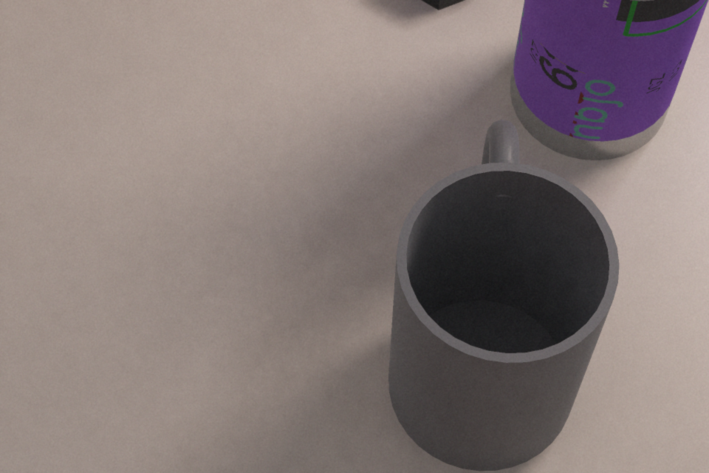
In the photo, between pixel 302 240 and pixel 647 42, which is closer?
pixel 647 42

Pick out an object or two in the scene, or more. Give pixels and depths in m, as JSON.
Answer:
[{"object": "mug", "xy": [499, 293], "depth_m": 0.551}]

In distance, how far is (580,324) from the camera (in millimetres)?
511

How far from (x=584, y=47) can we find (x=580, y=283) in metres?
0.087

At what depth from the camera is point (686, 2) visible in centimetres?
50.3

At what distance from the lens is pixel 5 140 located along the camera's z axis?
0.593 meters

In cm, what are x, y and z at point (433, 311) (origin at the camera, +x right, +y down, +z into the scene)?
(3.0, 2.8, 55.5)

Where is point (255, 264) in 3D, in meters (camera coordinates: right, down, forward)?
(-0.038, 0.011, 0.569)

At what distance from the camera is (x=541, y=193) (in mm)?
477

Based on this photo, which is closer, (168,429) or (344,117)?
(168,429)

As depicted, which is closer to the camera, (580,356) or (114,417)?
(580,356)

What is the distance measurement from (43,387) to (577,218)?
20.8 centimetres

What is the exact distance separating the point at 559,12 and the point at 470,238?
8.5 cm

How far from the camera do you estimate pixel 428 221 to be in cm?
47.9

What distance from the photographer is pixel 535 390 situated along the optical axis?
1.525ft

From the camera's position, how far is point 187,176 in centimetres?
58.6

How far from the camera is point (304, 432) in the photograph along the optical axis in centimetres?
53.8

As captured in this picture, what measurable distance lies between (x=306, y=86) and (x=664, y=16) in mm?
160
